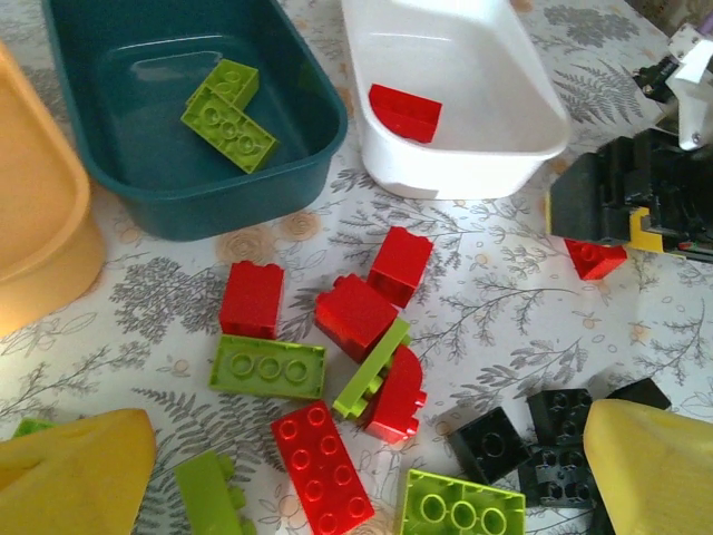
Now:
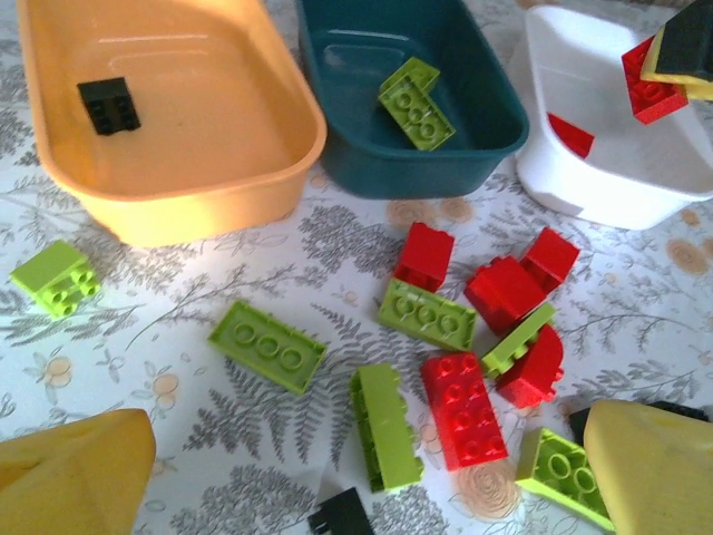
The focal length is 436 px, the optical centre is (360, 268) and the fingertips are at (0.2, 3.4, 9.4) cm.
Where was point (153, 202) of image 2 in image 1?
out of view
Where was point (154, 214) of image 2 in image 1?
out of view
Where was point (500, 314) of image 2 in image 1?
[352, 344]
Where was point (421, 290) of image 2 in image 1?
[257, 340]
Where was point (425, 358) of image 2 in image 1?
[277, 416]
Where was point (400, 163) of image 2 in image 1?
[209, 199]
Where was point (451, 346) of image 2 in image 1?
[300, 396]
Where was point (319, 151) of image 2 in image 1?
[80, 218]
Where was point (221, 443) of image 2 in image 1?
out of view
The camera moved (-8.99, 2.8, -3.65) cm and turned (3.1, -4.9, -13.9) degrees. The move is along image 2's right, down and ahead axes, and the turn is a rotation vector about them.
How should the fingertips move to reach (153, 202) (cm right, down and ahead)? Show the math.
In image 1: out of view, so can't triangulate
Estimated depth ≈ 22.9 cm
Right of the camera = (x - centre x) × depth / focal length = (153 - 360) × 22.9 / 436 = -10.9 cm
Down from the camera = (y - centre y) × depth / focal length = (202 - 268) × 22.9 / 436 = -3.5 cm
From the fingertips = (right, down, depth) - fingertips = (-10.9, -3.5, 22.9) - (0.2, 3.4, 9.4) = (-11.1, -6.9, 13.5) cm
Is that point where the fingertips would close? no
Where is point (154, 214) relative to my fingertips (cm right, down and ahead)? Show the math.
In image 1: out of view, so can't triangulate
Estimated depth ≈ 24.1 cm
Right of the camera = (x - centre x) × depth / focal length = (154 - 360) × 24.1 / 436 = -11.4 cm
Down from the camera = (y - centre y) × depth / focal length = (214 - 268) × 24.1 / 436 = -3.0 cm
From the fingertips = (right, down, depth) - fingertips = (-11.4, -3.0, 24.1) - (0.2, 3.4, 9.4) = (-11.6, -6.4, 14.7) cm
Is that point where the fingertips would close? no
